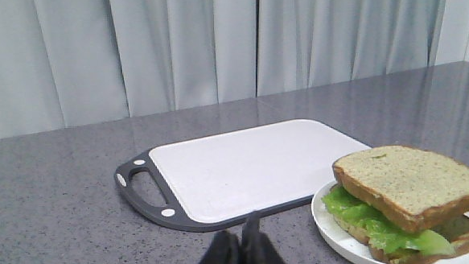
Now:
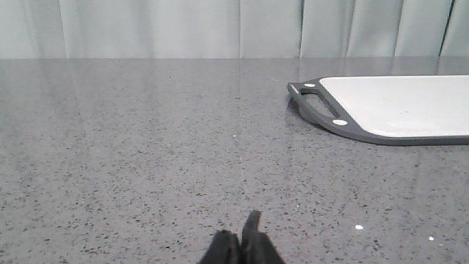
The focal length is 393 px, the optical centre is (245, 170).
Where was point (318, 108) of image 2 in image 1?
[149, 192]
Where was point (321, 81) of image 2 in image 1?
[150, 154]
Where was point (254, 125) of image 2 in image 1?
[84, 233]
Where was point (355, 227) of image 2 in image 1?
out of view
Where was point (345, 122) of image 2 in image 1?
[173, 211]
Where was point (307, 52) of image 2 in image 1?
[137, 111]
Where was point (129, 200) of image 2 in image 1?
out of view
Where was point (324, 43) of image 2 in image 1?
[151, 101]
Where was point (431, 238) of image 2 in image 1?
out of view
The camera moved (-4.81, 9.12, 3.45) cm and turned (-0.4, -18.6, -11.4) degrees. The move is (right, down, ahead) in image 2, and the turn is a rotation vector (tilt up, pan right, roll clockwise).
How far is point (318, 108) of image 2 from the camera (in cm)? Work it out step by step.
Match in image 1: (149, 192)
Lens distortion: small
With the camera's turn undone = (149, 192) rotated by (0.4, 18.6, 11.4) degrees = (276, 182)
Disparity in y = 182 − 108 = 74 px
Pixels from centre = 182 − 170 = 12 px
Depth = (focal length × move down − pixels from centre × move ahead) ÷ disparity = (393 × 9.12 − 12 × 3.45) ÷ 74 = (3584.16 − 41.4) ÷ 74 = 3542.76 ÷ 74 = 47.9 cm
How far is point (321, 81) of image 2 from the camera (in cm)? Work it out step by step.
Match in image 1: (150, 154)
Lens distortion: small
With the camera's turn undone = (150, 154) rotated by (0.4, 18.6, 11.4) degrees = (284, 146)
Disparity in y = 146 − 81 = 65 px
Pixels from centre = 146 − 170 = -24 px
Depth = (focal length × move down − pixels from centre × move ahead) ÷ disparity = (393 × 9.12 − (-24) × 3.45) ÷ 65 = (3584.16 − (-82.8)) ÷ 65 = 3666.96 ÷ 65 = 56.4 cm
